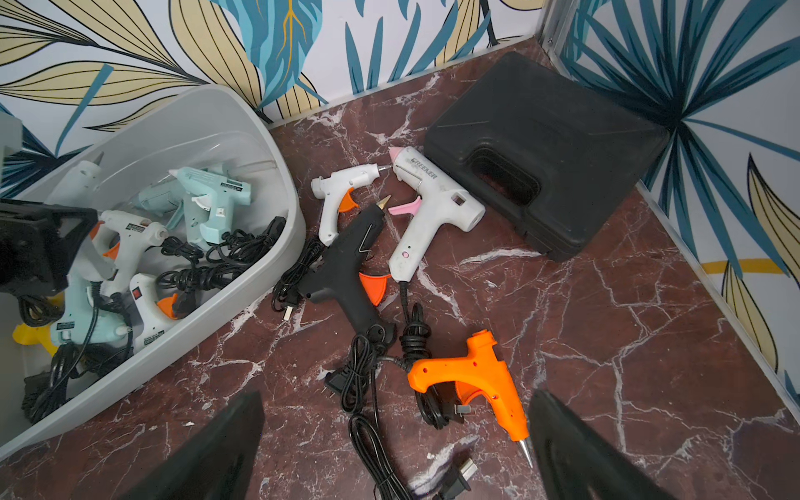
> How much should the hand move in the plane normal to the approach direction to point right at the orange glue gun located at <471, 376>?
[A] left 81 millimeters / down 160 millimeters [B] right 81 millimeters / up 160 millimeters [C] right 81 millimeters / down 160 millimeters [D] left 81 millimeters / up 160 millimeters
C
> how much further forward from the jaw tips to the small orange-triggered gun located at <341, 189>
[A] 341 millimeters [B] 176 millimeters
A
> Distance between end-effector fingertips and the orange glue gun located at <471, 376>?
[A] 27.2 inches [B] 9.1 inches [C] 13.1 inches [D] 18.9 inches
B
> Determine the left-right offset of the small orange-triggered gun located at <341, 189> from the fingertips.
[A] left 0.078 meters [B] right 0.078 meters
A
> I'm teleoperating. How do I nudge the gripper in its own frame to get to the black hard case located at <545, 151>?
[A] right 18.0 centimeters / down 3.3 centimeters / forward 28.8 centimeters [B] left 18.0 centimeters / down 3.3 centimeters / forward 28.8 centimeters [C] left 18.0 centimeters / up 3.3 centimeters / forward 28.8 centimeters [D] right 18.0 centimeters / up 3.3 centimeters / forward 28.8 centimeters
D
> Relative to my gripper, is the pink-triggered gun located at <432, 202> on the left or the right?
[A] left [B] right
B
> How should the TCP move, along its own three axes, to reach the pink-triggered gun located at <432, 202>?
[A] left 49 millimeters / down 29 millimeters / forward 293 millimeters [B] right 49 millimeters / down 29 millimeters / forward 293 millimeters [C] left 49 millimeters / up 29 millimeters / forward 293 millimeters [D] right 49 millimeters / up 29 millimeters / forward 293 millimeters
B
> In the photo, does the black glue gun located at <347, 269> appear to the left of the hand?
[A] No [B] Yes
B
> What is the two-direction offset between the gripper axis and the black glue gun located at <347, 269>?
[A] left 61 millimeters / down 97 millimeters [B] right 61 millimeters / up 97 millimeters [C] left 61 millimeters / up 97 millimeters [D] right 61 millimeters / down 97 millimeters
A
